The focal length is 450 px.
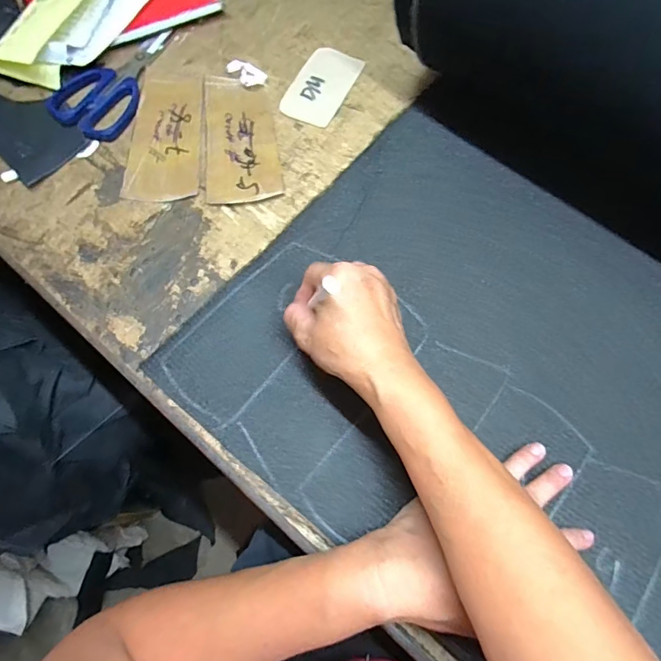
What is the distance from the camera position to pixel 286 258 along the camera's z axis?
0.396 m

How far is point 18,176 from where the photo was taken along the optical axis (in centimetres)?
42.3

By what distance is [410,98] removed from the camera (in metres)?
0.461

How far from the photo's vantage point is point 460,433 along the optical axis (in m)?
0.257

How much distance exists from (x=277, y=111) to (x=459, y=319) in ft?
0.924

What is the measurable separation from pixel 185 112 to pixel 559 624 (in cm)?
50.4

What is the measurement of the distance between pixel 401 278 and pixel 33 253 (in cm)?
33.2

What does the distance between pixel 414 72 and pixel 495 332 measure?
0.294 metres

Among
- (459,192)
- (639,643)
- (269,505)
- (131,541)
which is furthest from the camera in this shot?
(131,541)

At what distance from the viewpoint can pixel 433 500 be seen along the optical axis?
247mm

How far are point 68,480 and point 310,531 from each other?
400mm

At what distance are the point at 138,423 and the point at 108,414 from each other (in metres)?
0.050

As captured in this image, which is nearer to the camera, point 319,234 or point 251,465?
point 251,465

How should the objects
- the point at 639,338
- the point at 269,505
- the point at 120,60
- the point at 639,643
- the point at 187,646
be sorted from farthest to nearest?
1. the point at 120,60
2. the point at 639,338
3. the point at 269,505
4. the point at 187,646
5. the point at 639,643

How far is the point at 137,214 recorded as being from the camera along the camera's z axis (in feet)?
1.366

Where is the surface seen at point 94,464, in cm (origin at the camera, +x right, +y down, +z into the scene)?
(-31.3, 17.8, 59.2)

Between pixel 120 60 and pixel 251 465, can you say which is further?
pixel 120 60

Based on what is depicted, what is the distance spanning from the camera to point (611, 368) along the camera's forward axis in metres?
0.363

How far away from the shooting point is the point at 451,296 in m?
0.386

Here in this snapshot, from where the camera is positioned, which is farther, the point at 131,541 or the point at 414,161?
the point at 131,541

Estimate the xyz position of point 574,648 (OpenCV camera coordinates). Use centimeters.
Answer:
(10.7, 13.9, 19.7)

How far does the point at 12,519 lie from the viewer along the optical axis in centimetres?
55.1

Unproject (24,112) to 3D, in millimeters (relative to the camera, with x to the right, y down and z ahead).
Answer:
(-311, -221, 453)
